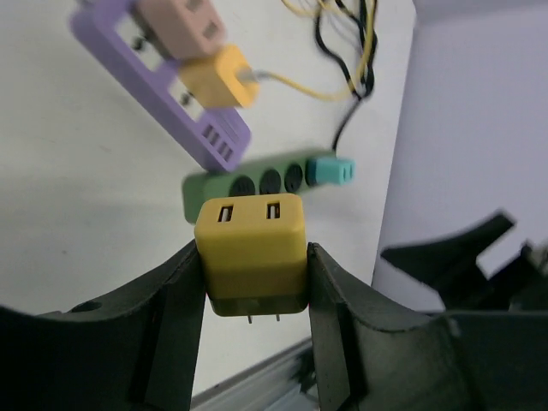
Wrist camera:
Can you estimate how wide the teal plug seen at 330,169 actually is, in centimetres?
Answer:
~3.0 cm
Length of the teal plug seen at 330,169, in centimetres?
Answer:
~5.7 cm
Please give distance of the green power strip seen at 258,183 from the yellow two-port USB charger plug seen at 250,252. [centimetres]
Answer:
~22.8 cm
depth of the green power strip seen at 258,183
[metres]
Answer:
~0.343 m
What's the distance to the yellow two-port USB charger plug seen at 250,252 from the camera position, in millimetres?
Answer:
~119 mm
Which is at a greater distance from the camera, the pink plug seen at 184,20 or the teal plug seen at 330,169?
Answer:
the teal plug
